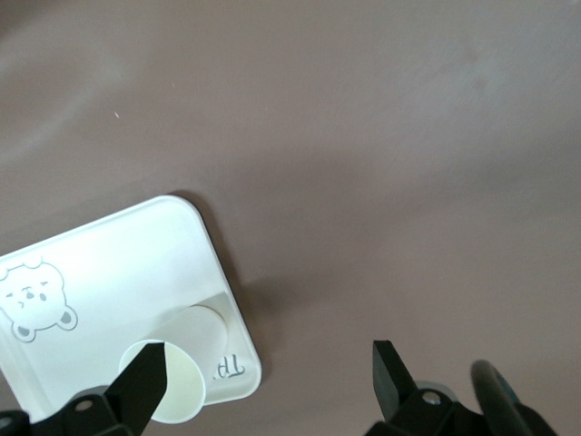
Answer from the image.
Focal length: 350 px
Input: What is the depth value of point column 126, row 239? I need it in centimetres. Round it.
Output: 34cm
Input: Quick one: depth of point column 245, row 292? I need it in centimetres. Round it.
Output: 34cm
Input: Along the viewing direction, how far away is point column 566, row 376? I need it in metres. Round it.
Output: 0.30m
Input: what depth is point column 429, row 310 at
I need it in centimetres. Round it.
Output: 31cm
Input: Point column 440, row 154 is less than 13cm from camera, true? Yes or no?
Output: no
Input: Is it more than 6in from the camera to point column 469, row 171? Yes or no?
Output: yes
